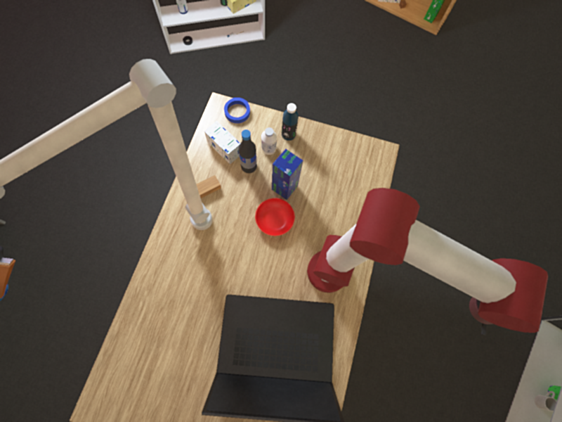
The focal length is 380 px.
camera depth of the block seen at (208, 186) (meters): 1.34
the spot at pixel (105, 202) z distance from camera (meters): 2.20
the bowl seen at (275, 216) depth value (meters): 1.34
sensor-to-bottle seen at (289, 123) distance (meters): 1.33
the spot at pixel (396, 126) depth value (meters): 2.45
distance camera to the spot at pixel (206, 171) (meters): 1.39
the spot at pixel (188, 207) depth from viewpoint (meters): 1.21
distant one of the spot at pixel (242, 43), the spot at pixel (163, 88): spot at pixel (242, 43)
